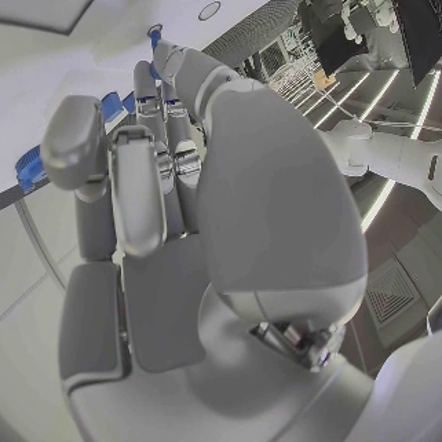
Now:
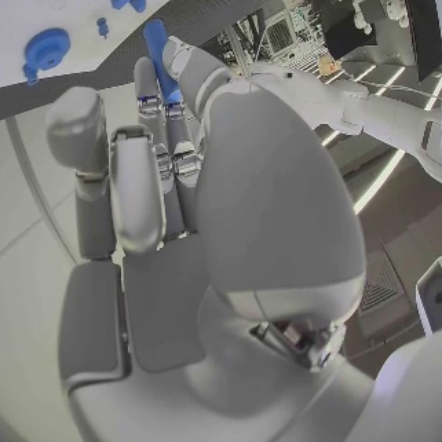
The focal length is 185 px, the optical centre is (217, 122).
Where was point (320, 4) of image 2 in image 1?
[309, 22]
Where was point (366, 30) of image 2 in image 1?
[357, 41]
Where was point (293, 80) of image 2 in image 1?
hidden
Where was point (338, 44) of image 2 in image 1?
[330, 58]
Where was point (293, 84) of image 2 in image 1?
hidden
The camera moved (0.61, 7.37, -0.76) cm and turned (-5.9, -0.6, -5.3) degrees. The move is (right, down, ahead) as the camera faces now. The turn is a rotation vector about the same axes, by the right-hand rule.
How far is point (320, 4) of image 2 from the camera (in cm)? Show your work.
Match in image 1: (309, 22)
Lens distortion: too large to triangulate
Depth ≈ 157.6 cm
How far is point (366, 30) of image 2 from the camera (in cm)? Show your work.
Match in image 1: (357, 41)
Lens distortion: too large to triangulate
Depth ≈ 183.0 cm
